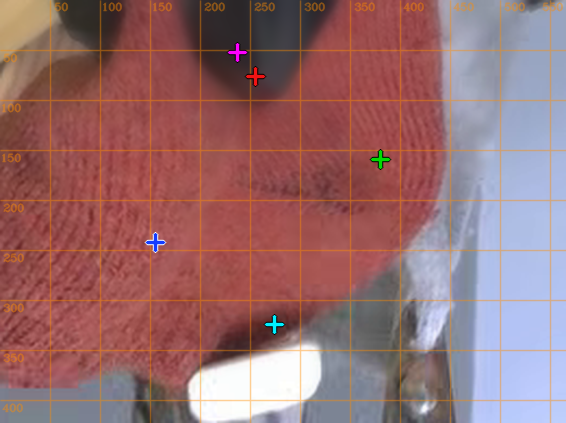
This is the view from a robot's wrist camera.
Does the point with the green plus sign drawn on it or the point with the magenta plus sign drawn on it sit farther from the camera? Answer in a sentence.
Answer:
The point with the green plus sign drawn on it is the farther one.
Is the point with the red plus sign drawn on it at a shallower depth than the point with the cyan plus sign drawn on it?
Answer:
yes
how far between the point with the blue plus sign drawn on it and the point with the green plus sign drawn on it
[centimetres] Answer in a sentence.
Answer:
It comes to 4.3 cm.
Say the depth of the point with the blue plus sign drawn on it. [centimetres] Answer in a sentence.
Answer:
That's 9.2 cm.
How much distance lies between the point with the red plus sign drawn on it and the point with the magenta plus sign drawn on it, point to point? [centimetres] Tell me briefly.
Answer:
Somewhere around 0.4 cm.
